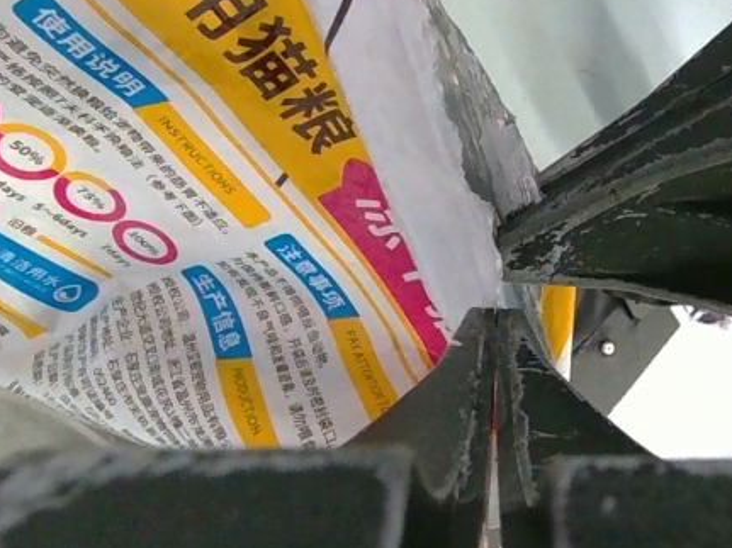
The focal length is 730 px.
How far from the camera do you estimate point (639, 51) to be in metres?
0.499

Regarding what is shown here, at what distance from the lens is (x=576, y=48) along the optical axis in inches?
18.58

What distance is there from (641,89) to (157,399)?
416mm

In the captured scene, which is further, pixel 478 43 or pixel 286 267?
pixel 478 43

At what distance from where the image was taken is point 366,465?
0.036 meters

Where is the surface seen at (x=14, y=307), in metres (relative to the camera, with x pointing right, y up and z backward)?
(-0.100, -0.009, -0.235)

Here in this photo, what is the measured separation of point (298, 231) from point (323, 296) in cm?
2.1

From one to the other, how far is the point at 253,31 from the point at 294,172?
3.6 cm

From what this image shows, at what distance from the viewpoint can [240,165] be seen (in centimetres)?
18.4

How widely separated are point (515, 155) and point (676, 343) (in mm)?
453

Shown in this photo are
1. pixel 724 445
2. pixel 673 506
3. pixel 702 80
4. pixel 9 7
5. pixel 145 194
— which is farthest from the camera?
pixel 724 445

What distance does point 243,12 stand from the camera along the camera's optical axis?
0.154m

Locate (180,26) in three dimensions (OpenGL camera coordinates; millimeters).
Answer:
(-38, 53, -162)

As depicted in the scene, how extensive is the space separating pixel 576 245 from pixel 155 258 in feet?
0.414

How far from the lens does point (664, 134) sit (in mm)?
119

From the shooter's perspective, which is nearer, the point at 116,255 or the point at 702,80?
the point at 702,80

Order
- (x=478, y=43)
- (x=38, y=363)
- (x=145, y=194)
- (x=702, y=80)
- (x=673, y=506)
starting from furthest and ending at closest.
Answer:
(x=478, y=43) > (x=38, y=363) > (x=145, y=194) > (x=702, y=80) > (x=673, y=506)

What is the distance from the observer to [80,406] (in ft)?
0.774

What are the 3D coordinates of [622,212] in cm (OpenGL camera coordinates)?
(4.7, 1.1, -12.8)

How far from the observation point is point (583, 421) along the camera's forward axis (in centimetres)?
8.5

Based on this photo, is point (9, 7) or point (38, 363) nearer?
point (9, 7)

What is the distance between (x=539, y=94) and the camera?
1.510 feet

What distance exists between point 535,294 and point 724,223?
0.137 feet
